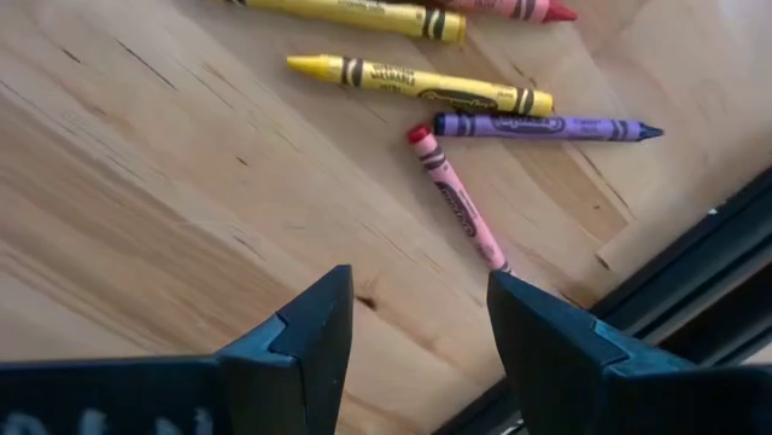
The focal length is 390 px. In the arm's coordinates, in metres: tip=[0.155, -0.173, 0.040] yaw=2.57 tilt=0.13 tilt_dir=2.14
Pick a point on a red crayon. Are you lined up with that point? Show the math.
Red crayon: pixel (427, 149)
Spot straight below the gripper: (406, 212)
Gap right in the picture ≈ 0.007 m
Gap up in the picture ≈ 0.027 m
Picture right, in the arm's axes = (cos(yaw), sin(yaw)) = (cos(2.57), sin(2.57)) = (-0.841, 0.541)
Picture up, in the arm's axes = (-sin(yaw), cos(yaw)) = (-0.541, -0.841)
Move = gap right * picture right + gap up * picture up = 0.007 * (-0.841, 0.541) + 0.027 * (-0.541, -0.841) = (-0.020, -0.019) m
Target = tip + move = (0.155, -0.173) + (-0.020, -0.019) = (0.135, -0.192) m
Distance to move = sqrt((-0.020)^2 + (-0.019)^2) = 0.028 m
Lined up (within 0.02 m)? 0.028 >= 0.02, so no
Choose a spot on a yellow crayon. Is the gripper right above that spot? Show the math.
Yellow crayon: pixel (473, 94)
Spot straight below the gripper: (406, 212)
Gap right in the picture ≈ 0.022 m
Gap up in the picture ≈ 0.046 m
Picture right, in the arm's axes = (cos(yaw), sin(yaw)) = (cos(2.57), sin(2.57)) = (-0.841, 0.541)
Picture up, in the arm's axes = (-sin(yaw), cos(yaw)) = (-0.541, -0.841)
Move = gap right * picture right + gap up * picture up = 0.022 * (-0.841, 0.541) + 0.046 * (-0.541, -0.841) = (-0.043, -0.027) m
Target = tip + move = (0.155, -0.173) + (-0.043, -0.027) = (0.112, -0.200) m
Distance to move = sqrt((-0.043)^2 + (-0.027)^2) = 0.051 m
Lined up (within 0.02 m)? 0.051 >= 0.02, so no
